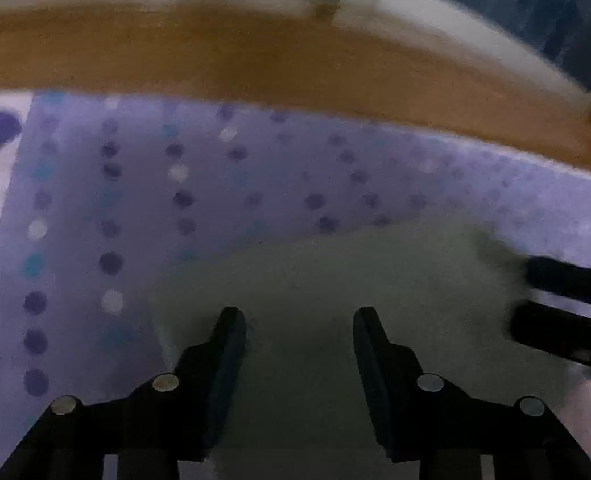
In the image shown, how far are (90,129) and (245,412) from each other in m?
0.182

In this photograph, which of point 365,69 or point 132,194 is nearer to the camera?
point 132,194

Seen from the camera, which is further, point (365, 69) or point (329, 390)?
point (365, 69)

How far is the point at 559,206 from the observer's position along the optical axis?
13.82 inches

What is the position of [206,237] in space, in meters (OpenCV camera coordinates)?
(-0.046, -0.001, 0.178)

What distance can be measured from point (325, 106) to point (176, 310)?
195 millimetres

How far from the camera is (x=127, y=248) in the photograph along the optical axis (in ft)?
0.523

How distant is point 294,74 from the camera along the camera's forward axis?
0.235 m

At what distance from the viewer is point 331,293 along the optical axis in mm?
179

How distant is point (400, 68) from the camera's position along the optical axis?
262mm

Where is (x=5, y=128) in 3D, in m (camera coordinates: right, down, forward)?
(-0.180, -0.067, 0.153)

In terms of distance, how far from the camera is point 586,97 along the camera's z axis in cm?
51.2

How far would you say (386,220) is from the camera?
0.228m

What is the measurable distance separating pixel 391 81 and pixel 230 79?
0.136 m

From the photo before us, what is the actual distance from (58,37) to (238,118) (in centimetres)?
14.0

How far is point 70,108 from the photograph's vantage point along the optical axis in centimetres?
18.1

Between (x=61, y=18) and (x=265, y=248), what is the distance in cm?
19.6

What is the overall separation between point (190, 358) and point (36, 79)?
0.204 m

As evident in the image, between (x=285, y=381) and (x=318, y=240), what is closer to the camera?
(x=285, y=381)

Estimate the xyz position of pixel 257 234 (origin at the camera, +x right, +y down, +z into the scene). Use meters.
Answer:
(-0.021, -0.003, 0.189)

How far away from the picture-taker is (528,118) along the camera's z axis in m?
0.358
